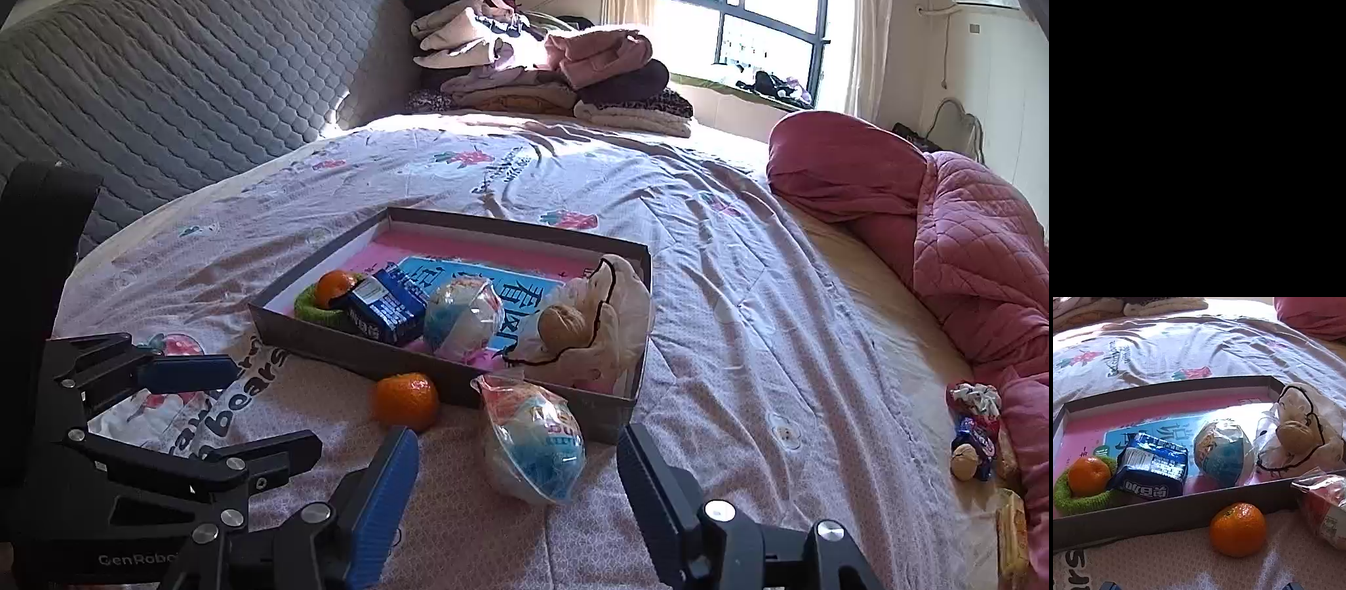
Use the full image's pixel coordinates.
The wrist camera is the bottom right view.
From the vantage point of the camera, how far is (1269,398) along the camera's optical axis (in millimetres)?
386

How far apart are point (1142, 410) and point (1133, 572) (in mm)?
240

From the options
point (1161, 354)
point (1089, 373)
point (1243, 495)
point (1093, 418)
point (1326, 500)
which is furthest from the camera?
point (1161, 354)

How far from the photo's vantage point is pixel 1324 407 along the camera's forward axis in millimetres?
248

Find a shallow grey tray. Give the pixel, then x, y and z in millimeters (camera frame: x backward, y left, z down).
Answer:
(1120,522), at (-184, 57, 55)

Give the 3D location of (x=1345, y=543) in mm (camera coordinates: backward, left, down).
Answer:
(-160, -102, 64)

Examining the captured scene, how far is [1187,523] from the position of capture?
0.647ft

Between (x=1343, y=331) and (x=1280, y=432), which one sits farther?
(x=1343, y=331)

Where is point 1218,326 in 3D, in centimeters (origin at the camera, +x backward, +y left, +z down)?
(-76.9, -5.2, -35.9)

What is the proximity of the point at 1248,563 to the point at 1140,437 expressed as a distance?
13.5 cm

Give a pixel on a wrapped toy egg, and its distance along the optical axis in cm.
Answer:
(1340, 514), 15.9 cm

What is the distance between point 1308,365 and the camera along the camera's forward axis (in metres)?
0.533

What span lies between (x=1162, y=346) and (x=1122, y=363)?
0.400 ft

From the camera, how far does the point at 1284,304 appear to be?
838 millimetres

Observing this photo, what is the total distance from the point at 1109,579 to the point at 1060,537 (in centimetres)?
5.2

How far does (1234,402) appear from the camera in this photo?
1.236 feet

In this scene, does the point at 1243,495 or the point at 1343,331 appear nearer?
the point at 1243,495

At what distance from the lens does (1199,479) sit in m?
0.245

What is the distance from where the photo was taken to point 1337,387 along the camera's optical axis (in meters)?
0.448
